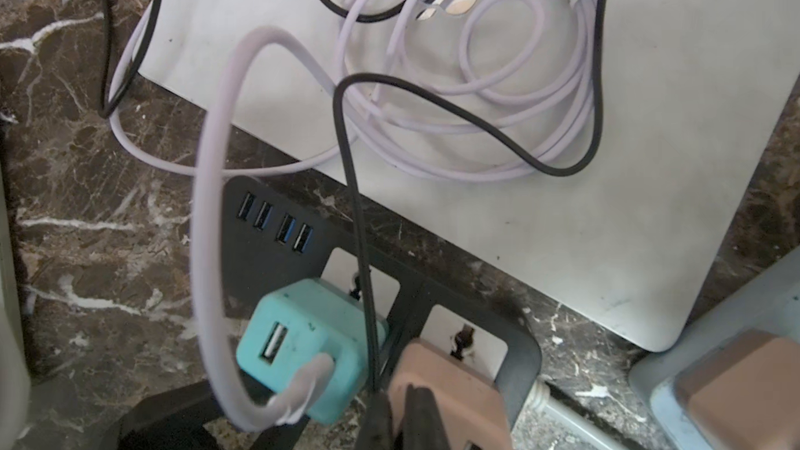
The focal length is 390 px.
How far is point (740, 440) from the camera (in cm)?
11.3
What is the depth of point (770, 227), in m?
0.17
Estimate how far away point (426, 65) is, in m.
0.19
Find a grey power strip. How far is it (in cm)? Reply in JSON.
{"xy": [778, 303], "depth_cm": 14.6}
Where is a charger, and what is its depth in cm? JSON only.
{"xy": [307, 320], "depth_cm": 12.5}
